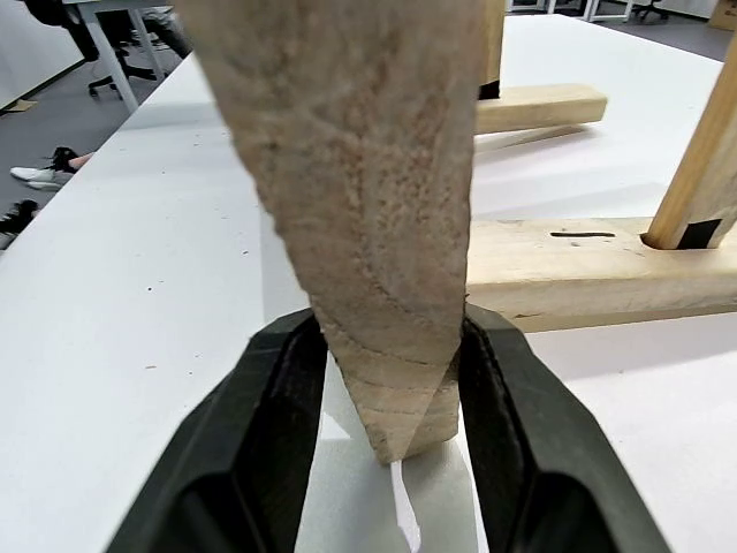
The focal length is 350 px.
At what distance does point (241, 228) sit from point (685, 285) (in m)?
0.217

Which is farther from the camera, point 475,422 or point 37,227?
point 37,227

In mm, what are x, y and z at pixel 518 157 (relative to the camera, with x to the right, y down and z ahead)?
(100, -100, 256)

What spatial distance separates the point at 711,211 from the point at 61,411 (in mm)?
255

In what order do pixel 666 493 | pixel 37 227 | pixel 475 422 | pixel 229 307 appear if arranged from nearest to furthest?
pixel 475 422, pixel 666 493, pixel 229 307, pixel 37 227

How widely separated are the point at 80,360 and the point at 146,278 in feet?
0.164

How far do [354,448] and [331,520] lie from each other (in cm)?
2.0

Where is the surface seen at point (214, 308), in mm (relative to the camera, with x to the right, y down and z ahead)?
(-78, 7, 163)

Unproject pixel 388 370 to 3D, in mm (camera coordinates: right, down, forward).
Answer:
(2, 17, 77)

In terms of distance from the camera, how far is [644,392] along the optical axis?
0.400 ft

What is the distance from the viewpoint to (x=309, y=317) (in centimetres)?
8.4

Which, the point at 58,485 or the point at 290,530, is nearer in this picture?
the point at 290,530

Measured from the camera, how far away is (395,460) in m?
0.110

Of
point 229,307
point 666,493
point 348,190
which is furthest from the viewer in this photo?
point 229,307

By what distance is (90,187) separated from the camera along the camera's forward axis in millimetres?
260

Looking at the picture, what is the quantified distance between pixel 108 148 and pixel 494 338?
0.388 meters

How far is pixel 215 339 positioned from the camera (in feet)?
0.492

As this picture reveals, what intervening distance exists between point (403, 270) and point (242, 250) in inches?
6.17

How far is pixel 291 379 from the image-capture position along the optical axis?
2.81 inches

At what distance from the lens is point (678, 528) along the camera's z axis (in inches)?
3.75

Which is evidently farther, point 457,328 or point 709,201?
point 709,201

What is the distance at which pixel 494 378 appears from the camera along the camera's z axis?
6.5 cm

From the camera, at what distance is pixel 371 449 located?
11.3 cm
